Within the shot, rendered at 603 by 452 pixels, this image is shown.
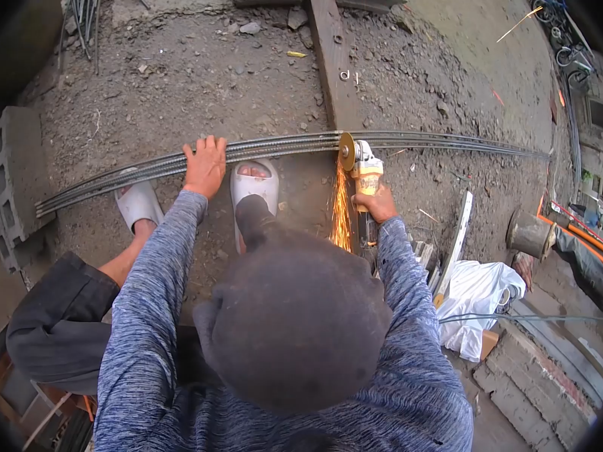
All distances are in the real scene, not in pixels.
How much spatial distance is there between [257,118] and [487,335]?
115.7 centimetres

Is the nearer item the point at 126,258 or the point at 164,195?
the point at 126,258

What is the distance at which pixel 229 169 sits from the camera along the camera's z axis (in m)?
0.562

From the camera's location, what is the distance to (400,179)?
2.404ft

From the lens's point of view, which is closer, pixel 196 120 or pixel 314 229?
pixel 196 120

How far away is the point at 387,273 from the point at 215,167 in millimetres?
432

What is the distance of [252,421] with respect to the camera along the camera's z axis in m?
0.182

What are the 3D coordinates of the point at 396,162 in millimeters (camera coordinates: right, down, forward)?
(319, -212, 708)

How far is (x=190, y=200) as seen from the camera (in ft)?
1.201

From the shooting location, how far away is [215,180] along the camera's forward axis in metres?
0.435

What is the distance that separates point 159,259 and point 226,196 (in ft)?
1.088

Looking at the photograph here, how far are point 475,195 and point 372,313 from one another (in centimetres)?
112.4

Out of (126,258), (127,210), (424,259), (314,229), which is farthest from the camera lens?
(424,259)

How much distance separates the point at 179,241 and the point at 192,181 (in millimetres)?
153

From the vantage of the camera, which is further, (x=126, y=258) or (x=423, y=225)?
(x=423, y=225)

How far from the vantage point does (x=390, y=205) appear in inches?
20.11

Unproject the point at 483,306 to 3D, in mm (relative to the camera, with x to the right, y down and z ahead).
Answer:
(741, 323, 679)

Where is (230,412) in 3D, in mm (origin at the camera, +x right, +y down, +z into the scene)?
(-84, 225, 201)

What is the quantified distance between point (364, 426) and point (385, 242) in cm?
39.8

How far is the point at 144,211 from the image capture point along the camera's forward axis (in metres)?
0.471

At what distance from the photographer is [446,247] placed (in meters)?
0.915

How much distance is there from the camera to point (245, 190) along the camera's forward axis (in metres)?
0.539

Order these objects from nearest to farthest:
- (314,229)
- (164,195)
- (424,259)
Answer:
(164,195) < (314,229) < (424,259)
